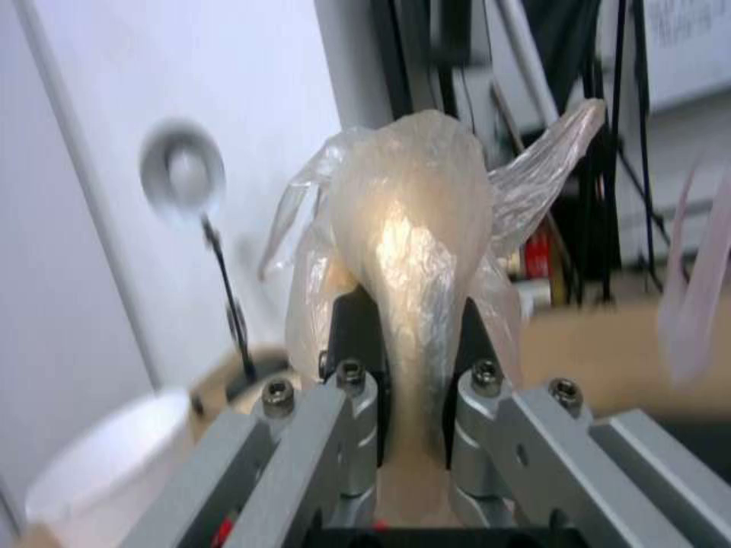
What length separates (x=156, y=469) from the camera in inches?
20.66

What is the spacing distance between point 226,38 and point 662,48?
2105 millimetres

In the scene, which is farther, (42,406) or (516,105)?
(516,105)

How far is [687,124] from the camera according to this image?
79.59 inches

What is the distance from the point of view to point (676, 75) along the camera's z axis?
5.965 feet

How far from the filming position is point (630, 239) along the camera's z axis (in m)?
2.186

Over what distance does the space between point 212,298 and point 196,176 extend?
52.7cm

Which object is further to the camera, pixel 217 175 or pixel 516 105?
pixel 516 105

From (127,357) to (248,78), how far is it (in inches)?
31.87

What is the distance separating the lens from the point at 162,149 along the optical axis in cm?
55.6

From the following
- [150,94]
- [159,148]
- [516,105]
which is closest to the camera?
[159,148]

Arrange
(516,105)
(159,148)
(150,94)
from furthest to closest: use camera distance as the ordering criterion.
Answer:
(516,105)
(150,94)
(159,148)

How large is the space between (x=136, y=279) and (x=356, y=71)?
86.8cm

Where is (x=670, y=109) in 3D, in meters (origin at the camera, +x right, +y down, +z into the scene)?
(1.697, -0.690, 2.025)

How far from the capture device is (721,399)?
415 mm

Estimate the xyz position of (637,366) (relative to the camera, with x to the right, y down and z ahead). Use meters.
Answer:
(0.372, 0.094, 0.498)

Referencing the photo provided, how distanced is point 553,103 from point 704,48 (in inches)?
54.63

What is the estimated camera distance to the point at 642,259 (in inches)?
86.39

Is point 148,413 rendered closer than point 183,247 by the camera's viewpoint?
Yes

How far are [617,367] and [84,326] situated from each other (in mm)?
1301

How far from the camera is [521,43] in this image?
3.292 feet

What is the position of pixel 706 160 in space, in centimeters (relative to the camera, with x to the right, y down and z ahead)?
(191.3, -48.4, 204.5)

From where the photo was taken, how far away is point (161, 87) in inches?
34.93
